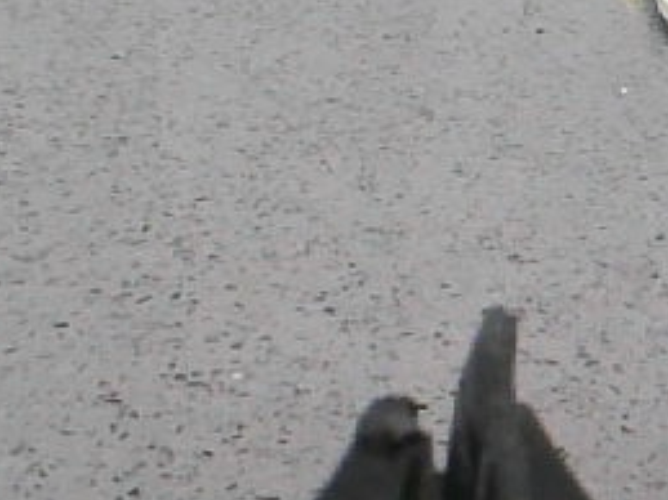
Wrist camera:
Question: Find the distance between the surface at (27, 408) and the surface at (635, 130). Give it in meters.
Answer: About 0.202 meters.

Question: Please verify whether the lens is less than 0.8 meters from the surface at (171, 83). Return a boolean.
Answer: True

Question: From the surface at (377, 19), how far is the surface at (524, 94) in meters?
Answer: About 0.073 meters.

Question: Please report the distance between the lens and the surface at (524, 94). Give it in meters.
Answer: About 0.384 meters.

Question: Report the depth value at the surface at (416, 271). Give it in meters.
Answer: About 0.288 meters.

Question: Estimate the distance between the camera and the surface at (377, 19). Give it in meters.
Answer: About 0.434 meters.

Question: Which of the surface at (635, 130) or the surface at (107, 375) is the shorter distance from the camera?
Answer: The surface at (107, 375).

